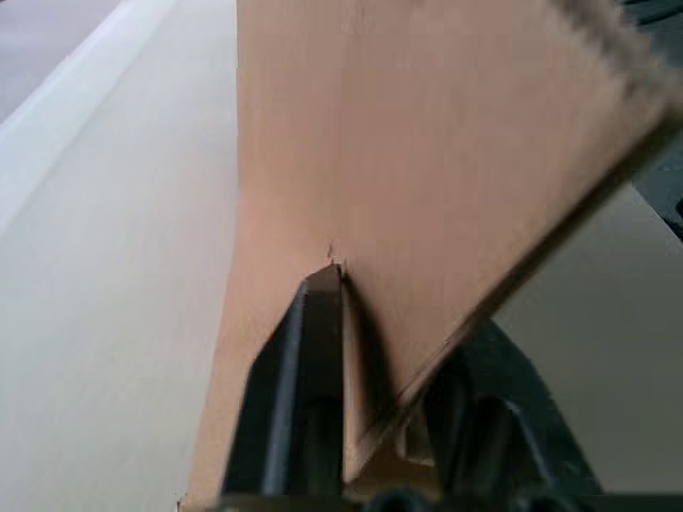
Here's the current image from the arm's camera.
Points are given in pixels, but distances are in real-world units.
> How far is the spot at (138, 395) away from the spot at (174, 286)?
1.8 inches
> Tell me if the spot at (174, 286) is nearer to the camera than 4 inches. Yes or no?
No
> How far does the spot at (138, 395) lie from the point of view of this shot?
5.5 inches
